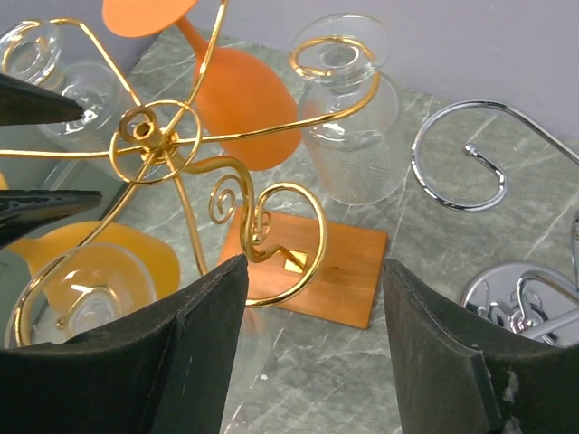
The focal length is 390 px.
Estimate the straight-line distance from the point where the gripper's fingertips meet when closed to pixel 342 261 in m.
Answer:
0.343

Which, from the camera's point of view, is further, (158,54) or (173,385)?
(158,54)

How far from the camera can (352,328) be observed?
1.548 ft

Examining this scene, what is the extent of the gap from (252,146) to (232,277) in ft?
0.737

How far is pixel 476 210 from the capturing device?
476 mm

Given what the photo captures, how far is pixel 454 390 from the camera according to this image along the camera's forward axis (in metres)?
0.060

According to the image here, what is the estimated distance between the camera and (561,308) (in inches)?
15.56

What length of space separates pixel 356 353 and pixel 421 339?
0.405 meters

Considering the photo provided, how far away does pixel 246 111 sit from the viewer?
1.041 feet

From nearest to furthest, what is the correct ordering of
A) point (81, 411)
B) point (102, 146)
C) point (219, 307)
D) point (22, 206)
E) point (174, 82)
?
point (81, 411), point (219, 307), point (22, 206), point (102, 146), point (174, 82)

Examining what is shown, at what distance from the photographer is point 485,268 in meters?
0.450

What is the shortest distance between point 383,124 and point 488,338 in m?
0.179

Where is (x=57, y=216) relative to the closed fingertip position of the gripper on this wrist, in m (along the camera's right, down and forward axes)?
(-0.113, -0.018, 0.037)

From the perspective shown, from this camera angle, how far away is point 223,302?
0.119 m

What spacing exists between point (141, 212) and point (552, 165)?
0.587 metres

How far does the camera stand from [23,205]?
16.6 centimetres

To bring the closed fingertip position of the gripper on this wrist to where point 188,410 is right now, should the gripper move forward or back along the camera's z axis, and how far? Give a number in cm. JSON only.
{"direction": "back", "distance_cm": 5.7}

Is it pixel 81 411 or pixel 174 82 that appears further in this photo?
pixel 174 82

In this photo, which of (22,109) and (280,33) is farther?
(280,33)

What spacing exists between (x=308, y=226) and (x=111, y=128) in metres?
0.282

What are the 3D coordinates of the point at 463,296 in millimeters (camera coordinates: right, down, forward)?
(201, 91, 434)

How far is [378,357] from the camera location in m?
0.451

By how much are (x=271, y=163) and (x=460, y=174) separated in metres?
0.278

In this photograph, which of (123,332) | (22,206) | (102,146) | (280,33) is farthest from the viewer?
(280,33)

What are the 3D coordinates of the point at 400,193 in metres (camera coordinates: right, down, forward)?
(0.149, -0.032, 0.516)

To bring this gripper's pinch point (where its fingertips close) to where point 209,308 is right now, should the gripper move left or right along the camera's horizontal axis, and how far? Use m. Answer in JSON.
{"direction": "left", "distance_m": 0.030}

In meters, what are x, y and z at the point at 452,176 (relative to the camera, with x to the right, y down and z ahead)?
(0.218, -0.054, 0.503)
